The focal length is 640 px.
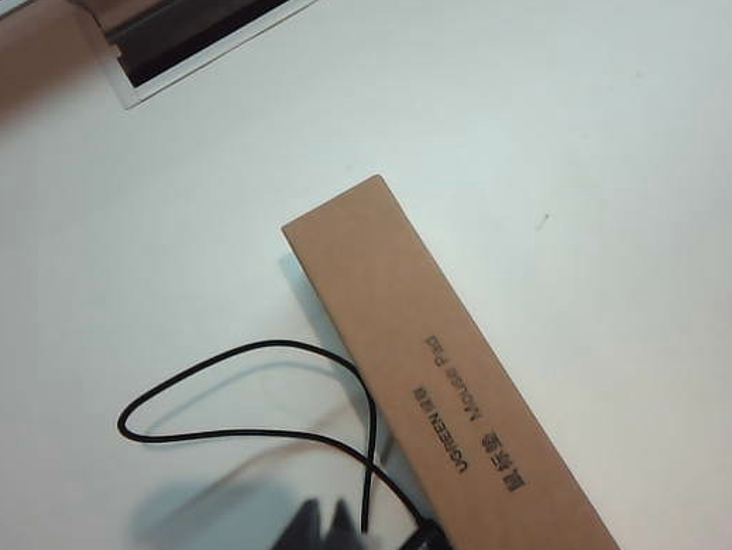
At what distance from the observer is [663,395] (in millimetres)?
370

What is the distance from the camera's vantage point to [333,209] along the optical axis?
37.0cm

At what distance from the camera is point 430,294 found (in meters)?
0.343

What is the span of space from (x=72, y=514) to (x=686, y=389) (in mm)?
373

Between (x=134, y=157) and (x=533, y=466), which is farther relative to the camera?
(x=134, y=157)

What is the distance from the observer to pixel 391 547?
363mm

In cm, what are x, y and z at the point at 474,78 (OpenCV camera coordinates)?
(8.0, -14.4, 46.6)

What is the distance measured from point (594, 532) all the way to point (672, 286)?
17.1 centimetres

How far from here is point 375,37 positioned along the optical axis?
49.1cm

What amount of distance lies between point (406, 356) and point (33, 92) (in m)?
0.391

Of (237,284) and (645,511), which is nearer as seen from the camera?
(645,511)

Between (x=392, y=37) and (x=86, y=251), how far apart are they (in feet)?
0.901

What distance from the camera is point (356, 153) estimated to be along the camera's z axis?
459 mm

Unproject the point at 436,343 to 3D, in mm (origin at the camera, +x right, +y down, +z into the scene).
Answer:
(37, 36, 333)

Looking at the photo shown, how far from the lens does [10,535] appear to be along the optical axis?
1.310 feet

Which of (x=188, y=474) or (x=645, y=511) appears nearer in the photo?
(x=645, y=511)

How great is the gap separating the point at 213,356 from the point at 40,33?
13.05 inches

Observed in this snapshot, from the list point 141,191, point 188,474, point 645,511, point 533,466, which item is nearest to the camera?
point 533,466

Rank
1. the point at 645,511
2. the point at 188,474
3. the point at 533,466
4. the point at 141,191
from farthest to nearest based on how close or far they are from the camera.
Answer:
the point at 141,191 > the point at 188,474 > the point at 645,511 > the point at 533,466

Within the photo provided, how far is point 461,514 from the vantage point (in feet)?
0.995

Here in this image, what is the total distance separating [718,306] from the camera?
1.255 feet

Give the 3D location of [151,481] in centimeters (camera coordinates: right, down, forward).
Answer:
(-13.0, 12.6, 39.7)

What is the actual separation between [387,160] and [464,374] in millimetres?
187
